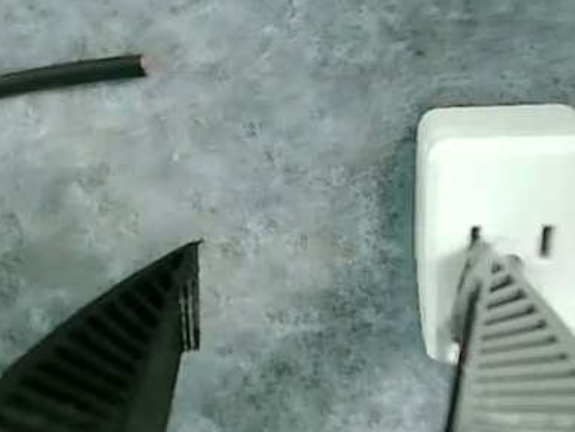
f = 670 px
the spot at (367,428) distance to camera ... 14.5 cm
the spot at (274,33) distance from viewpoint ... 10.5 cm
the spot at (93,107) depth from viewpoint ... 10.9 cm
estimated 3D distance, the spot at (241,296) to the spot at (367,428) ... 4.2 cm
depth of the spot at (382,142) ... 11.5 cm
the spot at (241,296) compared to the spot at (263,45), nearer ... The spot at (263,45)
